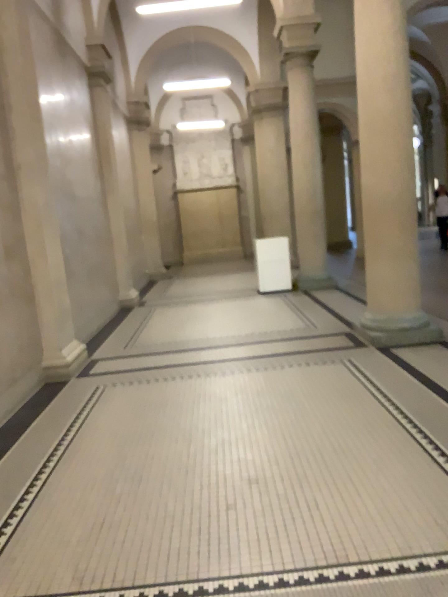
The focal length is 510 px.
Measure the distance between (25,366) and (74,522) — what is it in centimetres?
238

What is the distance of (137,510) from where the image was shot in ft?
8.48

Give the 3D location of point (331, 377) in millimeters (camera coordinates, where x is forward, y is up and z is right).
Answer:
(4320, -693, 909)

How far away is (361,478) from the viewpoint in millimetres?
2676

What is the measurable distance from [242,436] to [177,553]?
1180mm

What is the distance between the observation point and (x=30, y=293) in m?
4.83

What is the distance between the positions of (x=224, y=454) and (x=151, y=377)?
1.84m

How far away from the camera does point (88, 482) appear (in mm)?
2918

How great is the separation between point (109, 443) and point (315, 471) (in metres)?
1.43

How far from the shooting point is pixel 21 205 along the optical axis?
4.80 m

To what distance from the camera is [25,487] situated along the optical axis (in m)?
2.93

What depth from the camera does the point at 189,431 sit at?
11.5 feet

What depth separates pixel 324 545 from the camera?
2172mm

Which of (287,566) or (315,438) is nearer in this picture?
(287,566)

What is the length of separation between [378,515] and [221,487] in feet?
2.70

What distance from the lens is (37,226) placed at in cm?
498

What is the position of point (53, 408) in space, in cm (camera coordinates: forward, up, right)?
(421, -93, -142)

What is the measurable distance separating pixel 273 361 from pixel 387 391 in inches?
52.4

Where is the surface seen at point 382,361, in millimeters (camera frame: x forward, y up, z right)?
(4625, -592, 1443)
